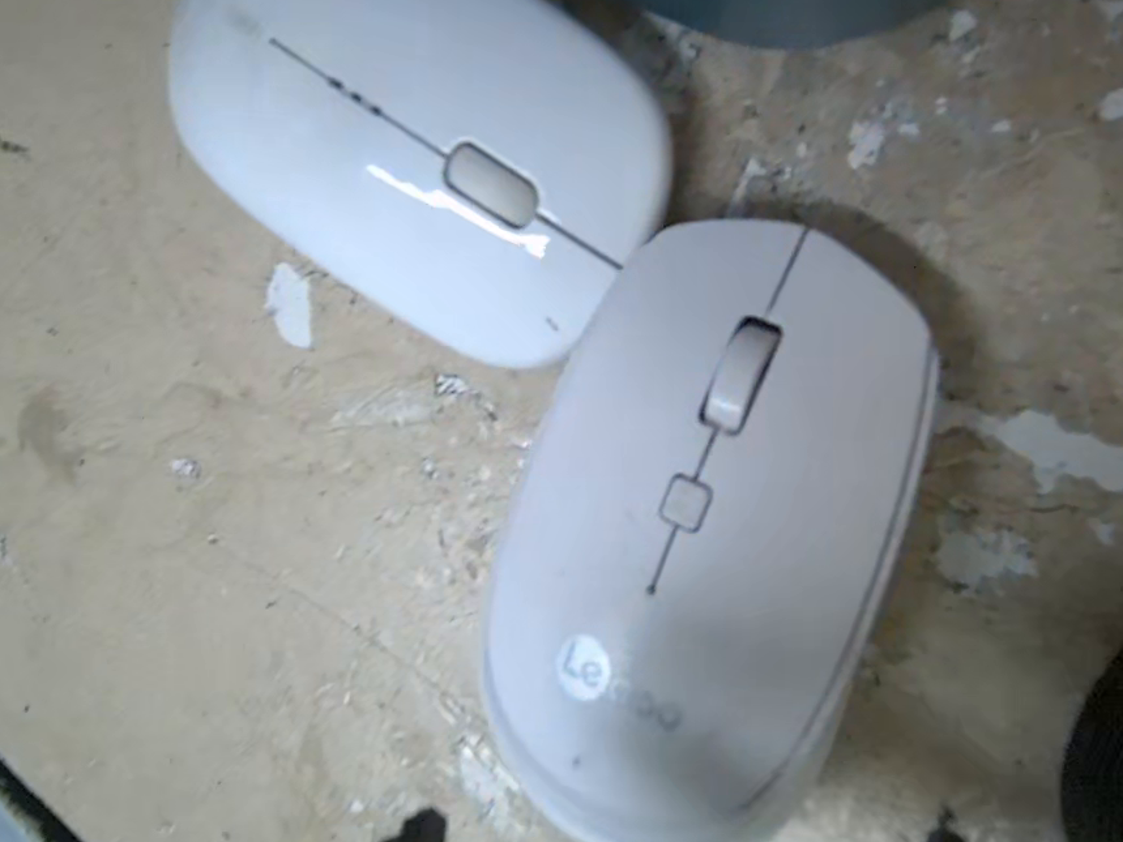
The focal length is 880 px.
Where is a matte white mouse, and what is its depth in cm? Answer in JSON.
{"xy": [701, 542], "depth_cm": 12.6}
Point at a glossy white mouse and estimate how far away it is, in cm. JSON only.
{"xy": [413, 114], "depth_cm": 14.3}
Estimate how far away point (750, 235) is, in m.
0.138
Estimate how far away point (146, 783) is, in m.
0.195
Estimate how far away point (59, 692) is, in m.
0.204
